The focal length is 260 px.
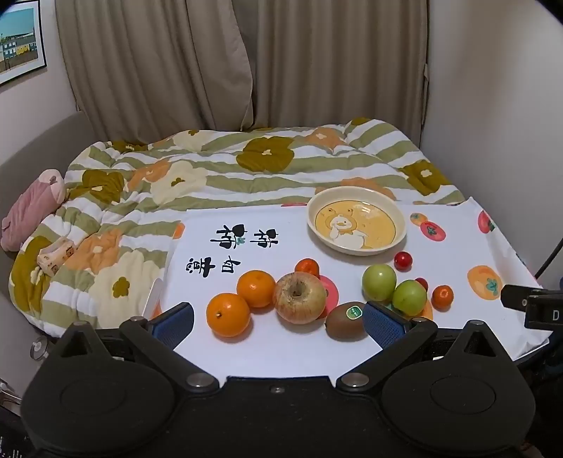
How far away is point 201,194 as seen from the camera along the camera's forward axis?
37.05 inches

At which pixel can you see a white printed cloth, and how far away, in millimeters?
[267,352], 334 millimeters

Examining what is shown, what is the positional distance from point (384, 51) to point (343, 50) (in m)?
0.24

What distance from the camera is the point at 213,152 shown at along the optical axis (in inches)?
47.01

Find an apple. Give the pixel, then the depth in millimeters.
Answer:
(299, 297), 332 millimeters

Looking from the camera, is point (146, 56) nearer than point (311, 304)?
No

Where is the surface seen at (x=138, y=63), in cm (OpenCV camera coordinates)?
(-77.9, -101.7, 105.7)

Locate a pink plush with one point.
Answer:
(31, 208)

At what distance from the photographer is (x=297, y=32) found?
1.02m

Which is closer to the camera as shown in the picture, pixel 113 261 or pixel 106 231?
pixel 113 261

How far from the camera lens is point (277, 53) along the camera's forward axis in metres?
1.11

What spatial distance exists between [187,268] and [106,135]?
60.17 inches

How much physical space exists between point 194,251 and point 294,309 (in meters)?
0.25

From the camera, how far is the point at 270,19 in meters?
0.96

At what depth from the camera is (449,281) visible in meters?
0.39

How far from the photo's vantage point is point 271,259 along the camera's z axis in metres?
0.46

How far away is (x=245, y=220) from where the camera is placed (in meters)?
0.54

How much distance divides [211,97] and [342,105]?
736mm

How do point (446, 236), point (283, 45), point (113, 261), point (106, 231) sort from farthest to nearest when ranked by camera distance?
point (283, 45)
point (106, 231)
point (113, 261)
point (446, 236)

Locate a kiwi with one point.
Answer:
(347, 321)

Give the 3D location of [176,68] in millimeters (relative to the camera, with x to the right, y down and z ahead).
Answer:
(-541, -943, 1101)

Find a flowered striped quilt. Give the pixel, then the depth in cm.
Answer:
[210,169], 104.9 cm
